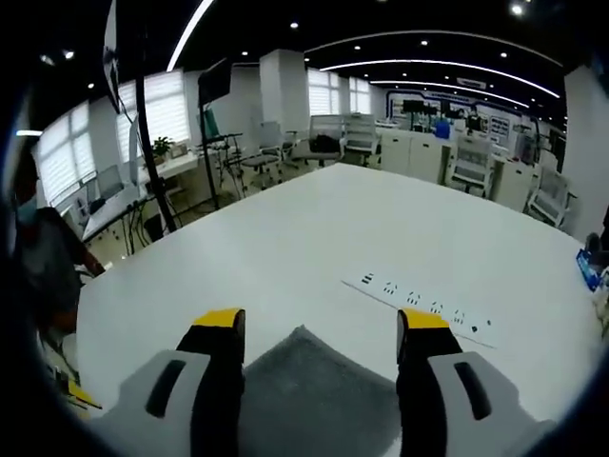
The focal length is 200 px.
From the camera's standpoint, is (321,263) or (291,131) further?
(291,131)

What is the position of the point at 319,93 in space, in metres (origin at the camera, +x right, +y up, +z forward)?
(0.159, 3.544, 4.679)

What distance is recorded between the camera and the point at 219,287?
0.321 metres

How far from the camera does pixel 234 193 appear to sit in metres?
2.803

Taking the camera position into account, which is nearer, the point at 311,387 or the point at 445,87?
the point at 311,387

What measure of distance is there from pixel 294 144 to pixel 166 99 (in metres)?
2.900

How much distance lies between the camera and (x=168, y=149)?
82.37 inches

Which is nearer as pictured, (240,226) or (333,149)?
(240,226)

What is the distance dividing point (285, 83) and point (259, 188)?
236.3cm

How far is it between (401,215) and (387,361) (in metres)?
0.389

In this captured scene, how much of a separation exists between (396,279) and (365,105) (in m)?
6.717

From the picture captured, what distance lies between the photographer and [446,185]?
2117mm

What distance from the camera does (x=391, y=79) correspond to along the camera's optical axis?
4.699 meters

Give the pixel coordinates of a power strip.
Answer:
(418,307)

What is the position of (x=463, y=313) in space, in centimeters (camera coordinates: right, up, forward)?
(23.7, -14.2, 22.8)

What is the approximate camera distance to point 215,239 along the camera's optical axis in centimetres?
45.5

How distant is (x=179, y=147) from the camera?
217.4 centimetres

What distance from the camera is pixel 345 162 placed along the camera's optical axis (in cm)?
275.9
